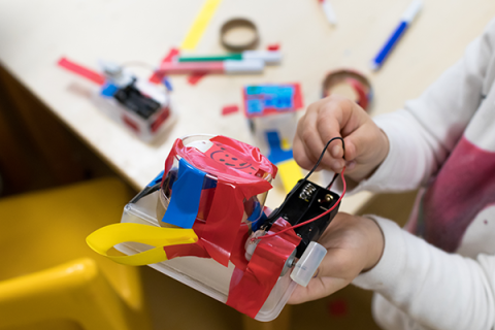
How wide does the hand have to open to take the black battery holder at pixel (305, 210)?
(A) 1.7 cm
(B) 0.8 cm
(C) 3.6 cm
C
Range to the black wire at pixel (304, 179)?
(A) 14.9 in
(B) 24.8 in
A
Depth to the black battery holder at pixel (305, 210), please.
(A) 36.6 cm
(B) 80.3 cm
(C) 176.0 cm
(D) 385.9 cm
A
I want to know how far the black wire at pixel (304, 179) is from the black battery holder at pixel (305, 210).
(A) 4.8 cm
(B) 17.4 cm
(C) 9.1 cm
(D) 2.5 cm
D
